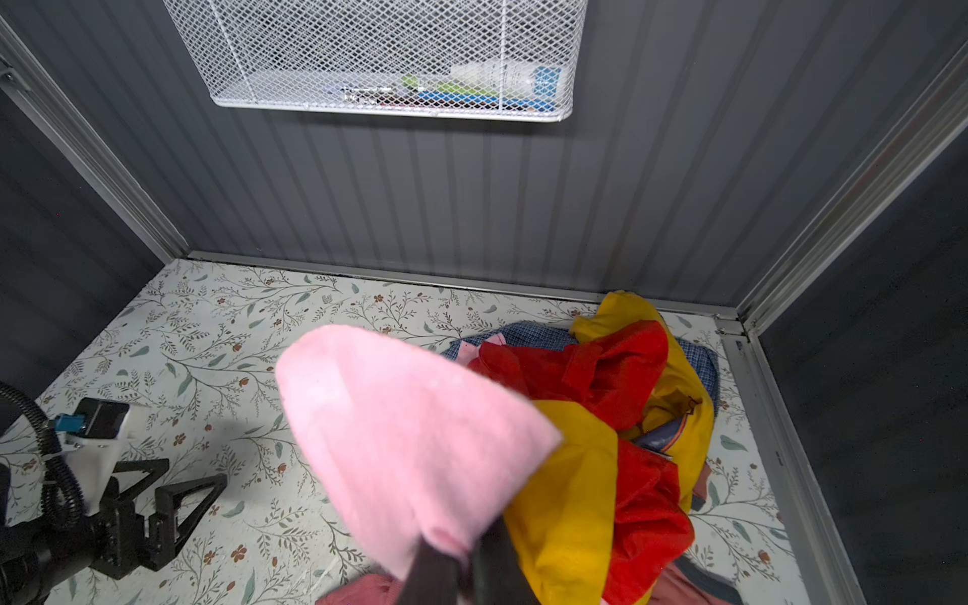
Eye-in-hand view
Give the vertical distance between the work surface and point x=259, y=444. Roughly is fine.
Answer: Measured up from the work surface, point x=259, y=444 is at 0 cm.
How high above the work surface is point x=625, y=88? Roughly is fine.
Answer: Point x=625, y=88 is 32 cm above the work surface.
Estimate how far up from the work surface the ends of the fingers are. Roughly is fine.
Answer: The fingertips are 39 cm off the work surface.
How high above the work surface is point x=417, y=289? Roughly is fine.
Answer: Measured up from the work surface, point x=417, y=289 is at 0 cm.
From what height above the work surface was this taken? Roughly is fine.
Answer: The camera is 49 cm above the work surface.
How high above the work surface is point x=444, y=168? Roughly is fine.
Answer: Measured up from the work surface, point x=444, y=168 is at 21 cm.
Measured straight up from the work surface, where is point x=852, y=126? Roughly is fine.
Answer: Measured up from the work surface, point x=852, y=126 is at 29 cm.
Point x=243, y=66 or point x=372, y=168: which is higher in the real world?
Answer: Of point x=243, y=66 and point x=372, y=168, point x=243, y=66 is higher.
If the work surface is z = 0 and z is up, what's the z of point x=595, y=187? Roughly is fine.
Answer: Relative to the work surface, the height of point x=595, y=187 is 20 cm.
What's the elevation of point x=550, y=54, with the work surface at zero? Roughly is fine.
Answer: Measured up from the work surface, point x=550, y=54 is at 39 cm.
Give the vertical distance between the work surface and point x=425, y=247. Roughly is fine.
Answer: Measured up from the work surface, point x=425, y=247 is at 5 cm.
